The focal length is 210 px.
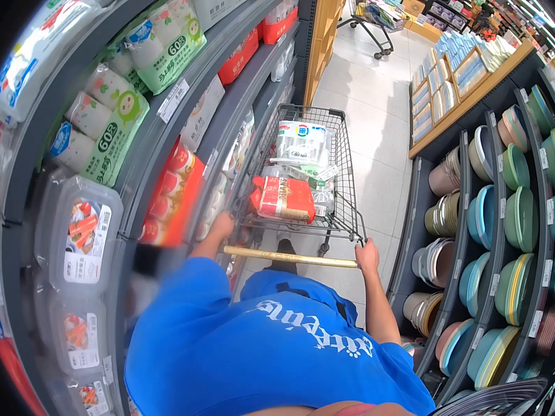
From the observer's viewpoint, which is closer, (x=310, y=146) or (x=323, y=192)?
(x=323, y=192)

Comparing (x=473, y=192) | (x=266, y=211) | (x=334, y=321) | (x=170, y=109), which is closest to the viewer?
(x=170, y=109)

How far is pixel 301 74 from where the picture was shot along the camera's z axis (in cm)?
134.4

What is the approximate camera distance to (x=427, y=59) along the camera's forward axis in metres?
1.511

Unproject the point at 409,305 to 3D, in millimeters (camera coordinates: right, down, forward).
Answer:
(992, 739, 1269)

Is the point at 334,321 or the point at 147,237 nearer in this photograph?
the point at 334,321

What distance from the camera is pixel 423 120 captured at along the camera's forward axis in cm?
157.1

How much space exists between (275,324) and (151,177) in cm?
36.5

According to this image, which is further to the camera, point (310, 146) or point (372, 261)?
point (310, 146)

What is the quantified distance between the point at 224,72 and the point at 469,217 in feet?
4.764

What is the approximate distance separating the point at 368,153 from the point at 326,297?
1607mm

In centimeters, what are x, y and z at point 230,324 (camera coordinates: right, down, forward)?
(-7.1, 16.6, 27.1)

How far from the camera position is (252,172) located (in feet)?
4.275

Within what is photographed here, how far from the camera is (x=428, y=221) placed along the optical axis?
1.453 metres

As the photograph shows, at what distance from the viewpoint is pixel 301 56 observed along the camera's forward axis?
115.6 centimetres

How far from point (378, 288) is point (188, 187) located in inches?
24.61

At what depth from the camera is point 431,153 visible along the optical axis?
144.4 centimetres

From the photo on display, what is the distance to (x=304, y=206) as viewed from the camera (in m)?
0.831

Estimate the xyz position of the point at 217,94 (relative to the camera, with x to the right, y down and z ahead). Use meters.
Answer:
(-0.226, -0.418, 0.689)

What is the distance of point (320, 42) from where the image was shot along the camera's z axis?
1.088 meters

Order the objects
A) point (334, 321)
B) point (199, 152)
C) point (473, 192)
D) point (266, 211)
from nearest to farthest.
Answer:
point (334, 321) → point (199, 152) → point (266, 211) → point (473, 192)

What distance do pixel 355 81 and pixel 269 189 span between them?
199.3cm

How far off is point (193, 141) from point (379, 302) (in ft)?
2.467
